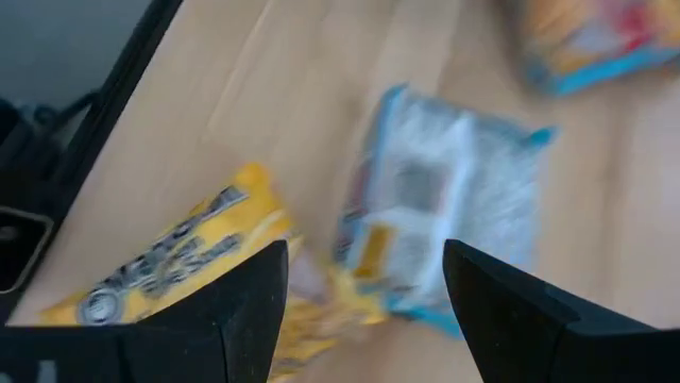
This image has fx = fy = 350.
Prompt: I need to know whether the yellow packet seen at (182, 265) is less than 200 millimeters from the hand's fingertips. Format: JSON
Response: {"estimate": true}

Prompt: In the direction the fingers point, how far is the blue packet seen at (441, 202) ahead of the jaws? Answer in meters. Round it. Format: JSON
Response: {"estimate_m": 0.08}

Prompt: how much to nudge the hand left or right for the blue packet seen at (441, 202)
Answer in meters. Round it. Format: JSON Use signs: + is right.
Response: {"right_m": 0.05}

